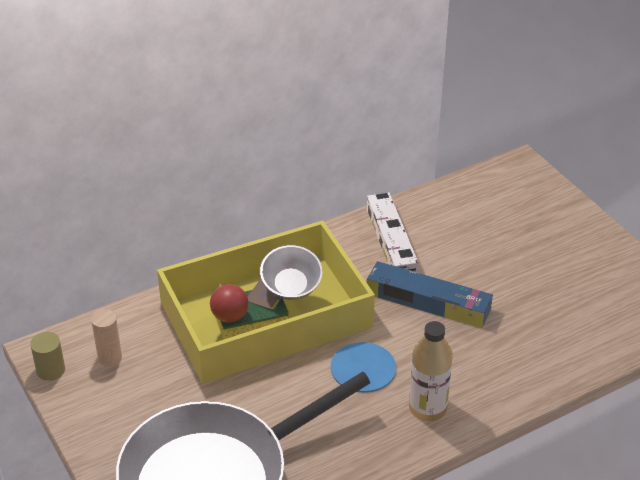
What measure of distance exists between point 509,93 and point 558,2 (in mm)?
601

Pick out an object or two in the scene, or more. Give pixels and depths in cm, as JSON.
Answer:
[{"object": "box", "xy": [391, 232], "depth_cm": 219.8}]

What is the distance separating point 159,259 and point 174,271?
47.7cm

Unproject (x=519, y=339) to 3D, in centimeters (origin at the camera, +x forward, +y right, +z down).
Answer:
(205.4, 32.6, 16.2)

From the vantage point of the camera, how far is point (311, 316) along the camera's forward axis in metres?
1.991

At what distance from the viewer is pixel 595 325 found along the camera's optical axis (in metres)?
2.078

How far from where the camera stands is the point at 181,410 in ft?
6.200

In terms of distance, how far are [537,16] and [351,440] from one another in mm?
2796

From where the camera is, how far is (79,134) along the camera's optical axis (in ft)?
7.401

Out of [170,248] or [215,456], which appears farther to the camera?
[170,248]

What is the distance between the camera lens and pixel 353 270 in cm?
206.6

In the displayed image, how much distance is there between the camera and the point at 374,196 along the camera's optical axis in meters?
2.271

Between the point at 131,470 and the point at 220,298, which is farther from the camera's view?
the point at 220,298

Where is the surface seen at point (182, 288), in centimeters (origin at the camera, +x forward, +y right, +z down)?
(210.8, -23.0, 8.1)

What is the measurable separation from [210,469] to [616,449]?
1.413 metres

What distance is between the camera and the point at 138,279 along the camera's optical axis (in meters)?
2.548

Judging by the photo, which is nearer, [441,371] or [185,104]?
[441,371]

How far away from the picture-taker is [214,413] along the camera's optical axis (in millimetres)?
1896
